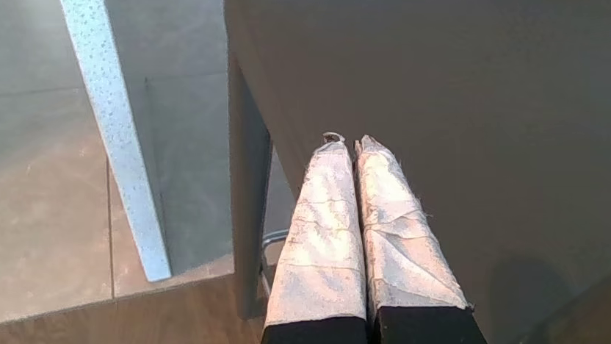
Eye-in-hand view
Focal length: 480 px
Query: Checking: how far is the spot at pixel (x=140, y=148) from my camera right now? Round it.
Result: 62 centimeters
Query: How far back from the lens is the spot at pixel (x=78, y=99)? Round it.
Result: 114 centimeters
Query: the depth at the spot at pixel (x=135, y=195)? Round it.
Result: 67 centimeters
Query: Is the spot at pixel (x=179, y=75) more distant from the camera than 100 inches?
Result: no
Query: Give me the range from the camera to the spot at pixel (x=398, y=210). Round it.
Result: 10 centimeters
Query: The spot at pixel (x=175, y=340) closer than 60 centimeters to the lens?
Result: no
